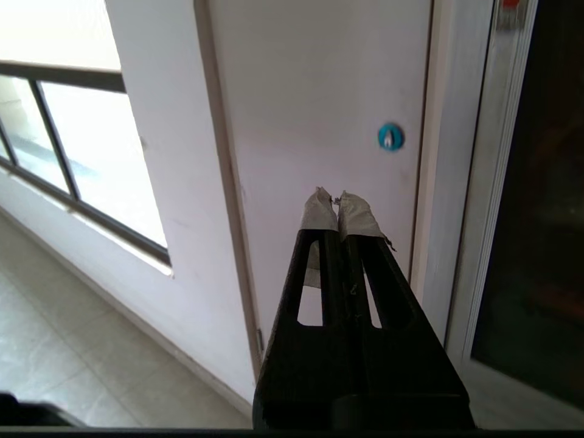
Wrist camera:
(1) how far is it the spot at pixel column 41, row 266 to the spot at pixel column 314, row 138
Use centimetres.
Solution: 262.8 cm.
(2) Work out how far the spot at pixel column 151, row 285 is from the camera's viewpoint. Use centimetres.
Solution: 173.7 cm.
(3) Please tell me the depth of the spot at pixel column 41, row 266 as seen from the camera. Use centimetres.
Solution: 271.3 cm.
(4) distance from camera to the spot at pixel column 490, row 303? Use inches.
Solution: 18.0 in.
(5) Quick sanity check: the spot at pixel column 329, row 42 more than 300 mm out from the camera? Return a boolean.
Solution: True
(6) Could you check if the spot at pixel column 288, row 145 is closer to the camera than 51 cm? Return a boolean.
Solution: False
